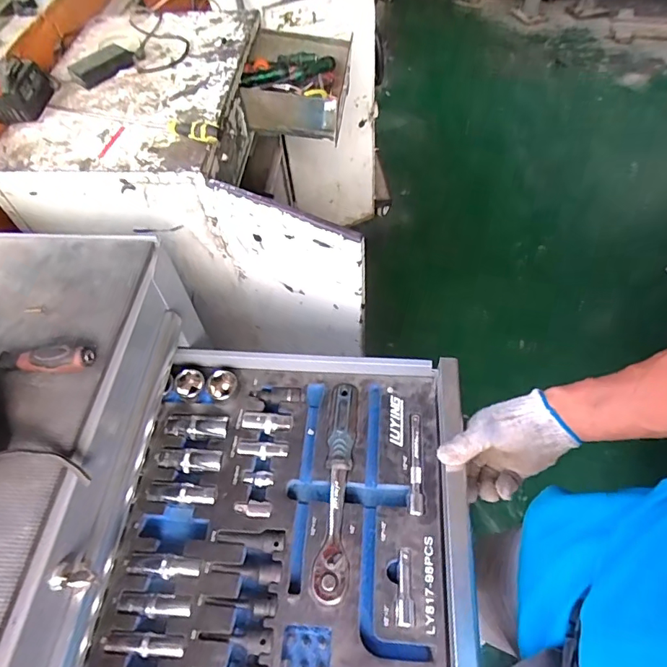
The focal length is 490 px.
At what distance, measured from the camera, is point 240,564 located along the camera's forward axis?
539 mm

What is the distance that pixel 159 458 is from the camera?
1.975 feet

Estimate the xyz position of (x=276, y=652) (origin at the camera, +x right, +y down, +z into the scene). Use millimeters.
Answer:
(-57, 319, 488)

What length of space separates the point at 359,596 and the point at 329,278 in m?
0.486

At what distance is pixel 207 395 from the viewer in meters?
0.643

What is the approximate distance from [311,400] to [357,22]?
98.8cm

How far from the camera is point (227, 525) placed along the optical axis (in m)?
0.559

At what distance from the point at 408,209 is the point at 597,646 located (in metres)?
1.865

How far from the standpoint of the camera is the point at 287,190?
5.069 ft

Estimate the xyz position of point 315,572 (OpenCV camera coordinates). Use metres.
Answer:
(-0.019, 0.255, 0.523)

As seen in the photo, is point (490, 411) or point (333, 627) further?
point (490, 411)

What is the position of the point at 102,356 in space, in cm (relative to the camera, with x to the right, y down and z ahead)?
(-22.5, 2.2, 47.7)

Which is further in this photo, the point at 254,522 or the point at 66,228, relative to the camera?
the point at 66,228

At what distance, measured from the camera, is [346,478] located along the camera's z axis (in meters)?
0.583

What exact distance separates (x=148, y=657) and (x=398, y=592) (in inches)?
10.27

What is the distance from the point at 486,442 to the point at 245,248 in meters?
0.555

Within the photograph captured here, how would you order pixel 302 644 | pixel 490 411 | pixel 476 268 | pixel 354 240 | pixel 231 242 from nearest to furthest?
pixel 302 644, pixel 490 411, pixel 354 240, pixel 231 242, pixel 476 268

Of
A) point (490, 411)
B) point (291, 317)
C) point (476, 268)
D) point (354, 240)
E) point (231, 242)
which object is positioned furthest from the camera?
point (476, 268)

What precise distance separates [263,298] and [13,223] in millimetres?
486

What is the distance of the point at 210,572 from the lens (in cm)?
53.3

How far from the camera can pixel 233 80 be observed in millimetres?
953

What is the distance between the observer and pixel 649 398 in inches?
17.45

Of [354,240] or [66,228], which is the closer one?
[354,240]
